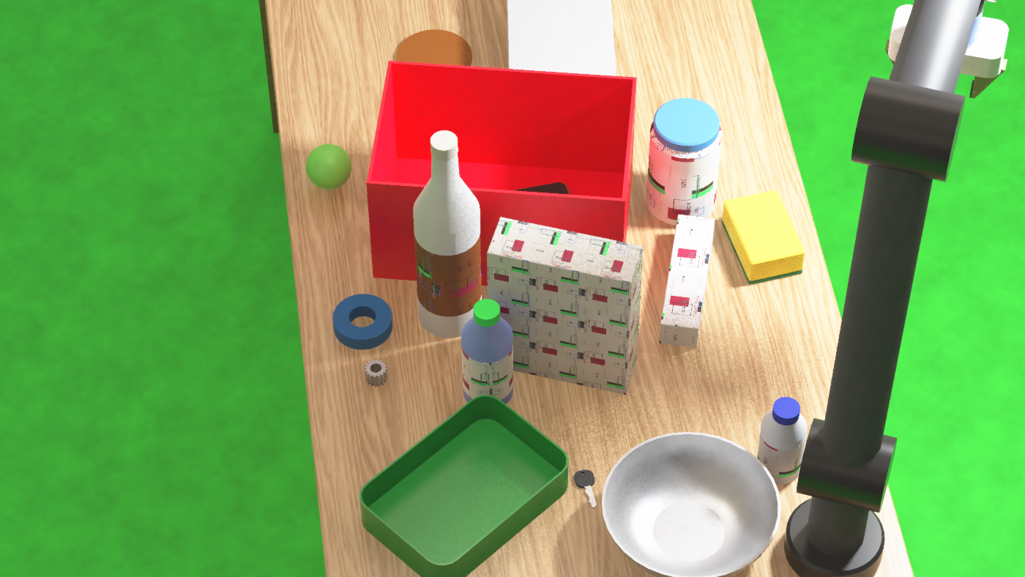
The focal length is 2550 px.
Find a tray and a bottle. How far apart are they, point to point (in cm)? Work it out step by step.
Tray: at (464, 489), depth ~ 287.0 cm
Bottle: at (487, 354), depth ~ 286.4 cm
Offset across the image ~ 15.5 cm
Depth offset = 287.0 - 286.4 = 0.6 cm
Straight-line distance = sqrt(offset across the image**2 + depth offset**2) = sqrt(15.5**2 + 0.6**2) = 15.5 cm
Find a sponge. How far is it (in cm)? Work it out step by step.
Position in the image: (763, 237)
Edge pixels: (745, 196), (781, 277)
Span in pixels = sqrt((781 - 745)**2 + (277 - 196)**2) = 89 px
Real span ~ 11.2 cm
Distance = focal length * real span / span in pixels = 2550 * 11.2 / 89 = 320.9 cm
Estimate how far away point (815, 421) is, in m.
2.689
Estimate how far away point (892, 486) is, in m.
3.837
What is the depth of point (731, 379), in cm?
297.2
